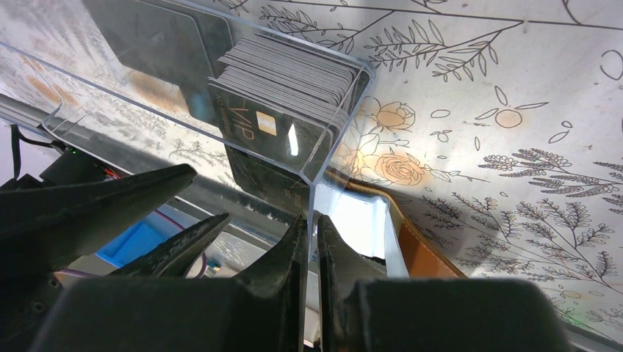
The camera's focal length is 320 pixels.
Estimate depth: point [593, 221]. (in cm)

14.3 cm.

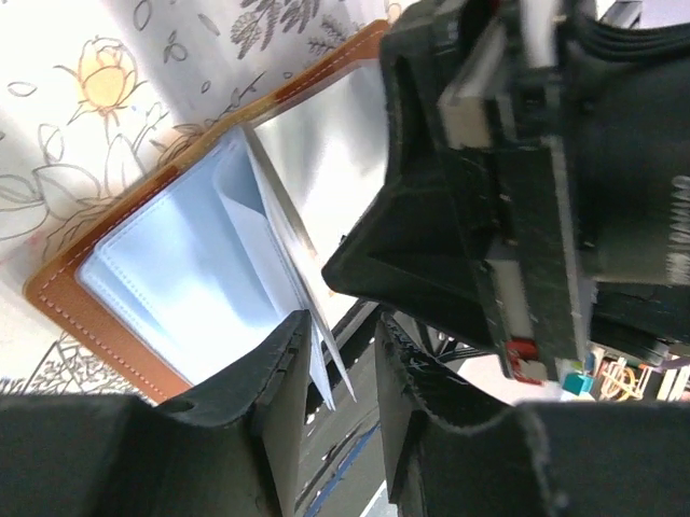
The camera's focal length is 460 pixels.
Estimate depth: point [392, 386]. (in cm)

9.0 cm.

